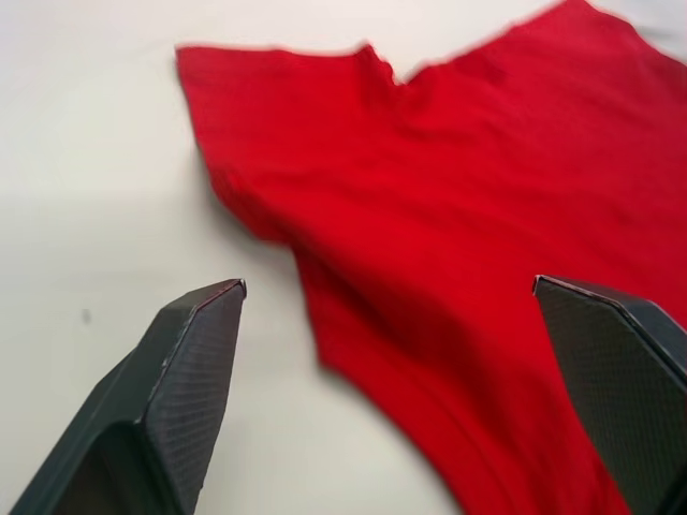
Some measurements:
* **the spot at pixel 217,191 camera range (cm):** 18.9
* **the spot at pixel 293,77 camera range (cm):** 24.5
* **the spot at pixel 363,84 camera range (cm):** 25.6
